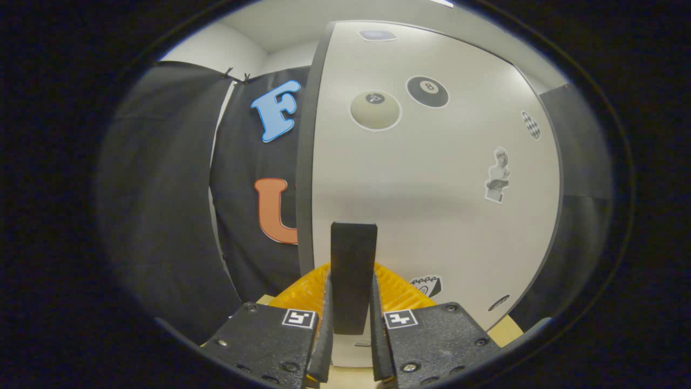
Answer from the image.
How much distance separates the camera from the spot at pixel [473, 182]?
The spot at pixel [473, 182] appears at a camera distance of 15.0 centimeters.

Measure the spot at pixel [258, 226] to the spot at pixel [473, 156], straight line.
The distance separating the spot at pixel [258, 226] and the spot at pixel [473, 156] is roughly 85.9 centimeters.

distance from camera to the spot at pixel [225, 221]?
The z-distance from the camera to the spot at pixel [225, 221] is 77.2 centimeters.

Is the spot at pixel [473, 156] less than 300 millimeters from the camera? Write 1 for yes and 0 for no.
1

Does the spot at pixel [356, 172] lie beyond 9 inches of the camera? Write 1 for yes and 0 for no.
0

